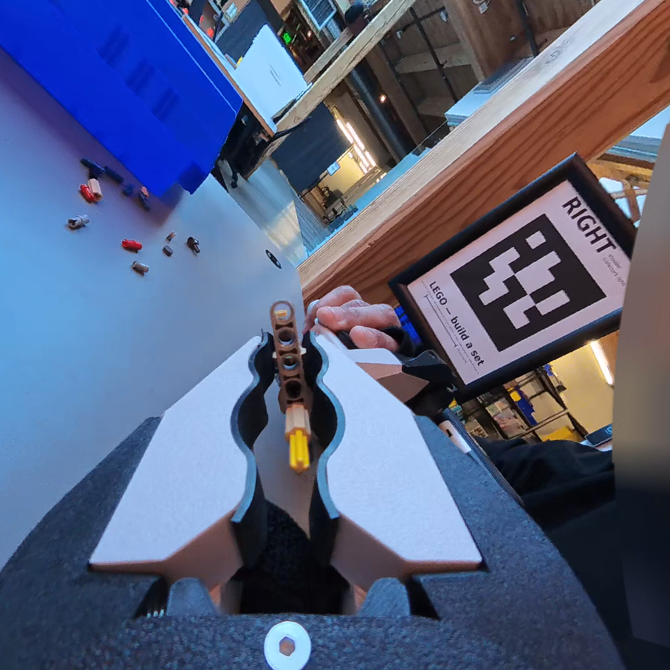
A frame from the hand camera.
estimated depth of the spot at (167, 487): 7.0 cm
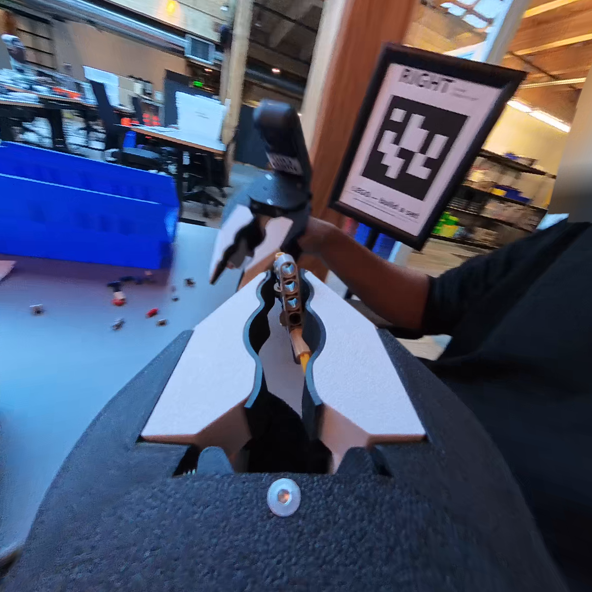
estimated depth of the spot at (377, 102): 57.0 cm
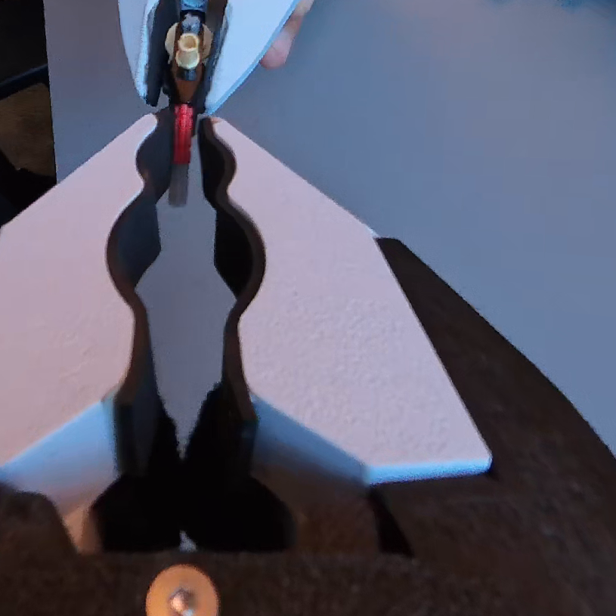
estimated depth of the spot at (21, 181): 43.7 cm
